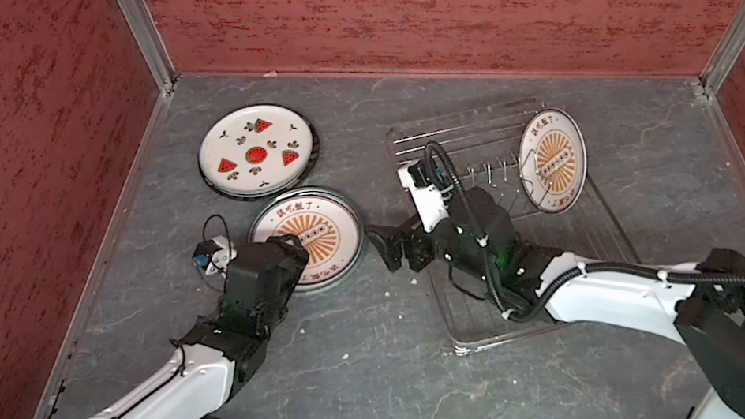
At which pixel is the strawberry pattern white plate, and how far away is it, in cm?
(250, 149), 107.9 cm
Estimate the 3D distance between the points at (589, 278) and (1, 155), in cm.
77.3
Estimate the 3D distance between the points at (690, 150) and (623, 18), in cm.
29.7
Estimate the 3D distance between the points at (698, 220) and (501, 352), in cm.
45.1
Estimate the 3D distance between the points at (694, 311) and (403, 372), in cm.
49.4
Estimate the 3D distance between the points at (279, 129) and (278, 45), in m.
0.211
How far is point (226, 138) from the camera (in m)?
1.100
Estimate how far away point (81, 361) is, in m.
0.864
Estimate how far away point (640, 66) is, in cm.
127.5
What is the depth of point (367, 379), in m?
0.841
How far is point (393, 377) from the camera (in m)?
0.842
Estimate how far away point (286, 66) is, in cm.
127.1
